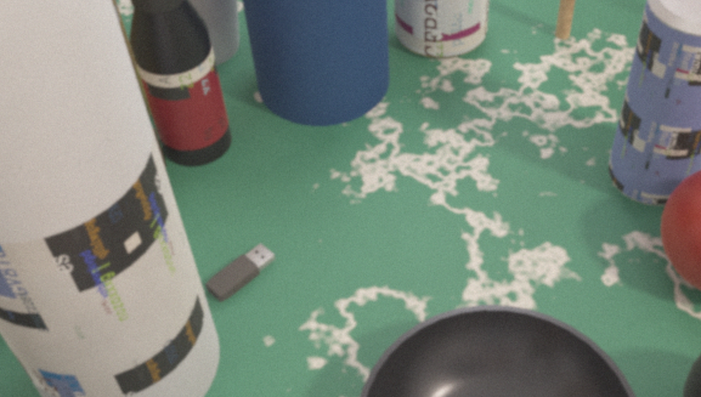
Q1. What depth does the camera see the bottle @ 176,66 at?
A) 49.2 centimeters
B) 26.1 centimeters
C) 13.8 centimeters
A1. A

Q2. What depth does the camera see the spot at pixel 372,296 at?
A) 21.0 centimeters
B) 31.7 centimeters
C) 47.9 centimeters
D) 72.3 centimeters
A2. C

Q3. What depth does the camera see the spot at pixel 700,200 at?
A) 64.9 centimeters
B) 146.0 centimeters
C) 97.3 centimeters
D) 43.2 centimeters
A3. D

Q4. What depth does the camera see the USB stick @ 238,273 at?
A) 48.5 centimeters
B) 94.3 centimeters
A4. A

Q5. What depth does the camera see the mug @ 318,21 at?
A) 50.6 centimeters
B) 30.5 centimeters
A5. A

